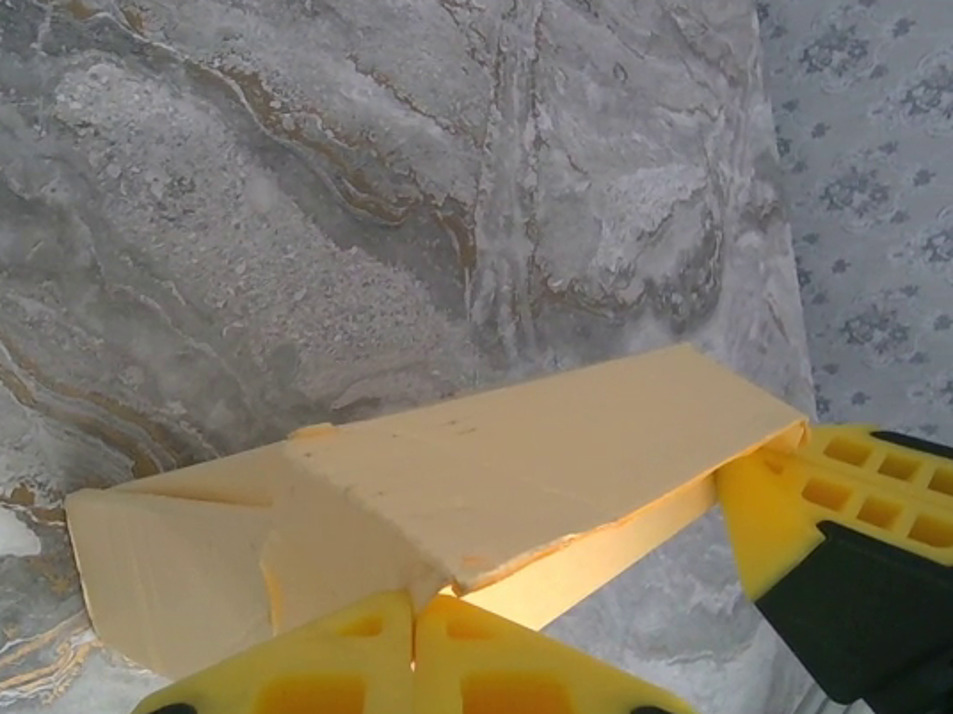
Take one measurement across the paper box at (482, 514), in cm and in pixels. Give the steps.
Physical size ≈ 19.1 cm
Edges: (89, 602), (800, 443)
Size in pixels = sqrt((800 - 89)^2 + (602 - 443)^2) = 729 px
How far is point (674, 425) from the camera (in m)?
0.150
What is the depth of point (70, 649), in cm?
17.8
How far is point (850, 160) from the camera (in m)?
0.559
